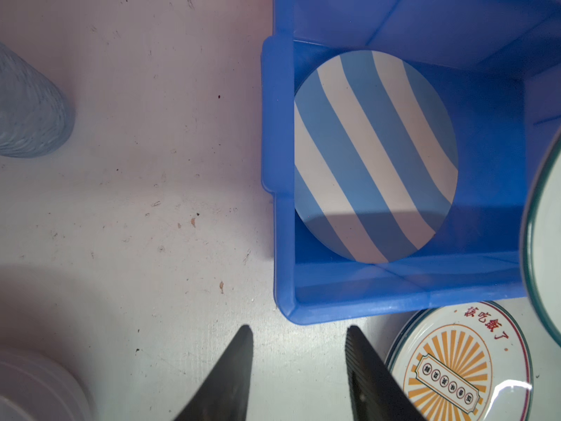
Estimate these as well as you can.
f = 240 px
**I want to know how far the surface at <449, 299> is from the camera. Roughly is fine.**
16 centimetres

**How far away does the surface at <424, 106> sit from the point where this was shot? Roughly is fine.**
25 centimetres

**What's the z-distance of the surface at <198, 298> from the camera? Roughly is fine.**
23 centimetres

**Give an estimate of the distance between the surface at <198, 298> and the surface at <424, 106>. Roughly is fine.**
30 centimetres

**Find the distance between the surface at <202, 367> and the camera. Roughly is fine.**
23 centimetres

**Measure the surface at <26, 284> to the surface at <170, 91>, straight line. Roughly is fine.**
19 centimetres

